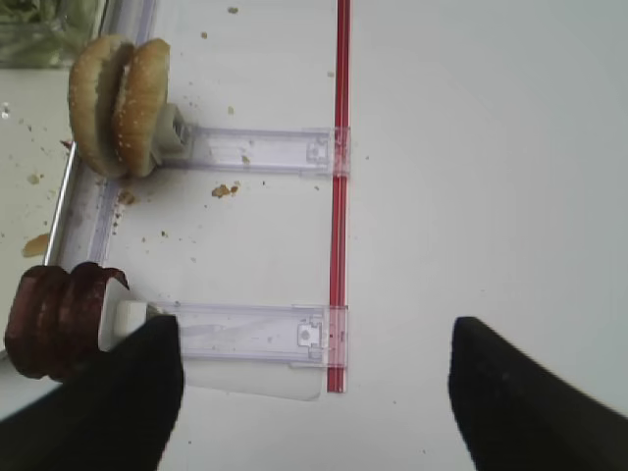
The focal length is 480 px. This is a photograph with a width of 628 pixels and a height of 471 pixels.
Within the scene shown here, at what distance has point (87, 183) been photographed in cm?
34.7

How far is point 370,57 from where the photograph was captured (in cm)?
39.2

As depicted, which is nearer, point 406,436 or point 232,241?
point 406,436

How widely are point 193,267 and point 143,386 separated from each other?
234mm

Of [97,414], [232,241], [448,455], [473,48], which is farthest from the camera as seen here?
[473,48]

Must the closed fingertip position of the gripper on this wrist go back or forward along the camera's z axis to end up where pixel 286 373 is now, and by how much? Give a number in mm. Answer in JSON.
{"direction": "forward", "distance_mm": 182}

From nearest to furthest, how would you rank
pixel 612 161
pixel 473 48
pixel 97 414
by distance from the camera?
pixel 97 414
pixel 612 161
pixel 473 48

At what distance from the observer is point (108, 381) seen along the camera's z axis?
3.37 inches

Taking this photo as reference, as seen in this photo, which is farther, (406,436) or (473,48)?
(473,48)

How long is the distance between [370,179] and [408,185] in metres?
0.03

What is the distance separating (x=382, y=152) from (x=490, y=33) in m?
0.15

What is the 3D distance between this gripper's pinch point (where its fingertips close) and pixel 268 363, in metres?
0.19

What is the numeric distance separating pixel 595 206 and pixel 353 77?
0.20 m

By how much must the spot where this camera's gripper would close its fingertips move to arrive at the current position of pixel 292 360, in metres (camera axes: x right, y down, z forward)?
(-0.015, 0.055, 0.184)

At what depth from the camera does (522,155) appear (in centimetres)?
36.0

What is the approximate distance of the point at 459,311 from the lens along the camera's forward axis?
317 mm

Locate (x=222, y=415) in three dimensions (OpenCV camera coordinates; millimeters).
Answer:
(-57, 118, 292)

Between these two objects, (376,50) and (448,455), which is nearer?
(448,455)

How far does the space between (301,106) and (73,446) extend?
328 millimetres

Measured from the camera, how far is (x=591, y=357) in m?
0.31

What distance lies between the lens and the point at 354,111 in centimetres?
37.3

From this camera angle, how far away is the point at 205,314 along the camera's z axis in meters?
0.31

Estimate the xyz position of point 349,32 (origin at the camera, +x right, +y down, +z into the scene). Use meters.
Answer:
(0.028, -0.156, 0.401)

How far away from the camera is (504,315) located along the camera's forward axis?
31.6cm

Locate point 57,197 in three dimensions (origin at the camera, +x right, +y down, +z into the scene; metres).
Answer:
(-0.183, -0.016, 0.342)

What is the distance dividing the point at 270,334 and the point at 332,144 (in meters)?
0.15

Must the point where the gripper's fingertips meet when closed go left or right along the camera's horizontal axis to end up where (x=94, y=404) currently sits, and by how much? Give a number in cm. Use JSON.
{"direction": "left", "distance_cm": 3.6}
